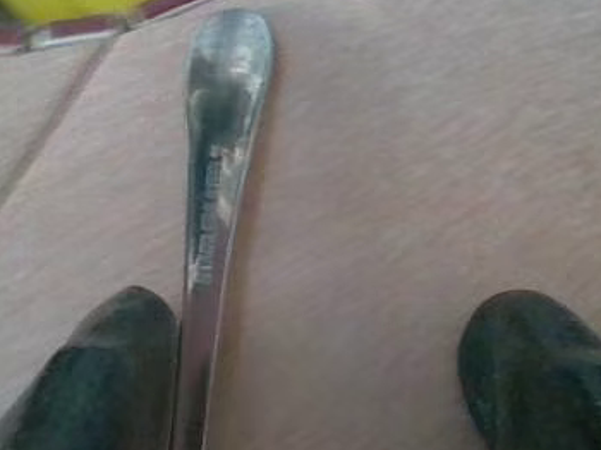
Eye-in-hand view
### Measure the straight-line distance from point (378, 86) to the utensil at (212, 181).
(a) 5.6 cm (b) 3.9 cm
b

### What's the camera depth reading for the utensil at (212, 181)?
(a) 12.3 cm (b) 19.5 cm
a

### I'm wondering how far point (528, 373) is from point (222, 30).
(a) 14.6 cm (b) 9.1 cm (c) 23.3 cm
b

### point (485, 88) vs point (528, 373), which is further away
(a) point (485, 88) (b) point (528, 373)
a

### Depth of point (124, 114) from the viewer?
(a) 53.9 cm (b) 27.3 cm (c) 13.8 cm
c

